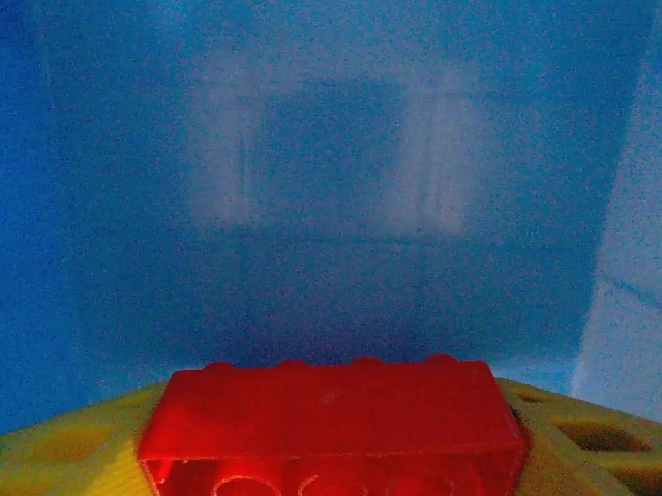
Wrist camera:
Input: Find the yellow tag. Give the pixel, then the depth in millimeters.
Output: No yellow tag visible.
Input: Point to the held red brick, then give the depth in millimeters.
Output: (331, 419), 69 mm
